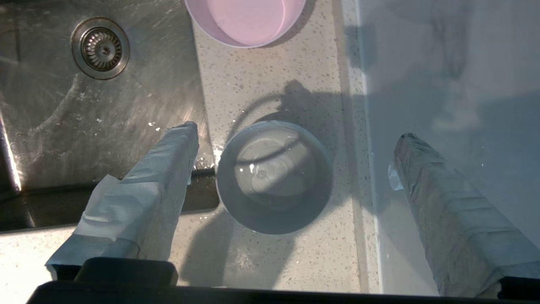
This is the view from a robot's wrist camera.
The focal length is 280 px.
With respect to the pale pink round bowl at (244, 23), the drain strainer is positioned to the left in the frame.
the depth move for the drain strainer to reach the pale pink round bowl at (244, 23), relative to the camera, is closer
